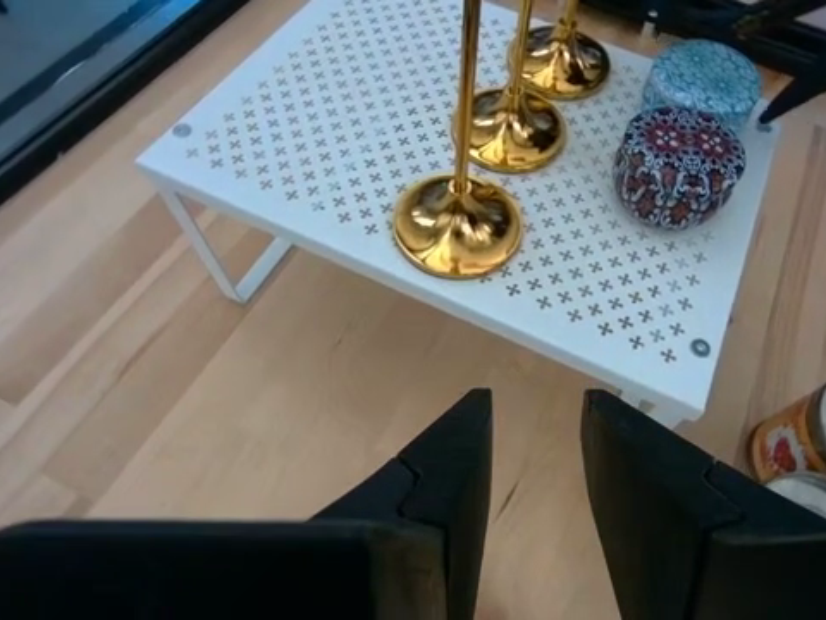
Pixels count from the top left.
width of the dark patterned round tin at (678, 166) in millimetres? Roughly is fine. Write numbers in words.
fifty-eight millimetres
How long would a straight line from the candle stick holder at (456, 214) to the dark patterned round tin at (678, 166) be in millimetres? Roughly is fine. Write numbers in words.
one hundred eleven millimetres
